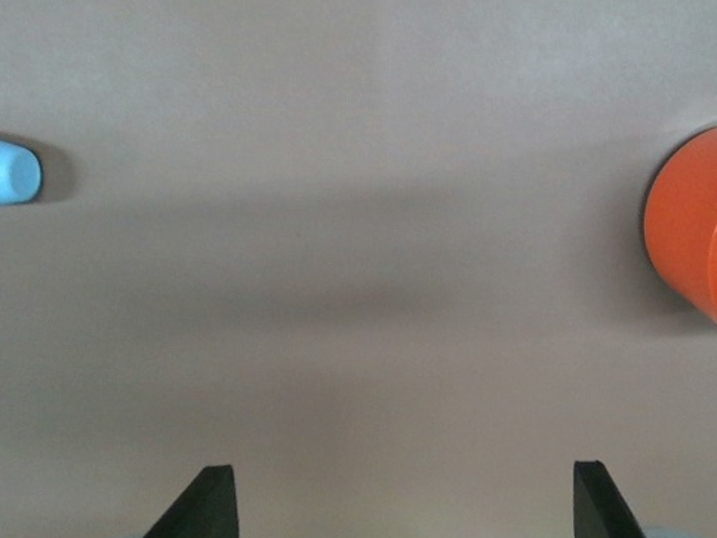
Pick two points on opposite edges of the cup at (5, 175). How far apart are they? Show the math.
True span ≈ 6.3 cm
Edge pixels: (5, 141), (5, 205)
Apparent span = 205 - 141 = 64 px
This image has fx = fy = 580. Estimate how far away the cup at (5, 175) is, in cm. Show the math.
Distance from the camera = focal length · true span / apparent span = 580 · 6.3 / 64 = 57.1 cm
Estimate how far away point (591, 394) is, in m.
0.629
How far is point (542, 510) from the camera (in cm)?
67.1
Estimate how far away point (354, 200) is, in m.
0.586
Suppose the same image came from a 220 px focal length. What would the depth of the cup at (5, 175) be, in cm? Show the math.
Distance from the camera = focal length · true span / apparent span = 220 · 6.3 / 64 = 21.7 cm
